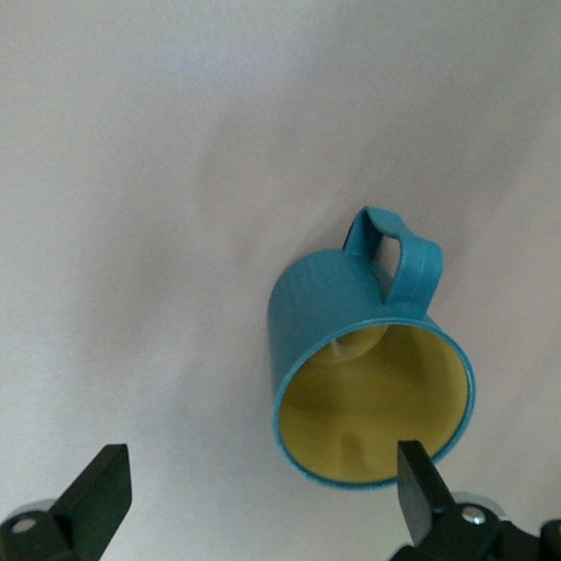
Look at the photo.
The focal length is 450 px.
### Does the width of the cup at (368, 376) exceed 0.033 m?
yes

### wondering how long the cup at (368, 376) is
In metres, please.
0.111 m

